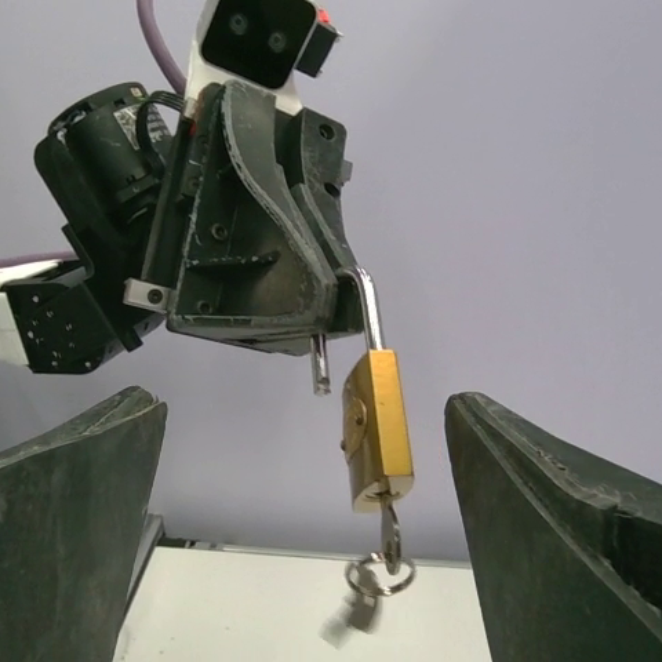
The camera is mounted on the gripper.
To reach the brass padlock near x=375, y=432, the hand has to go right.
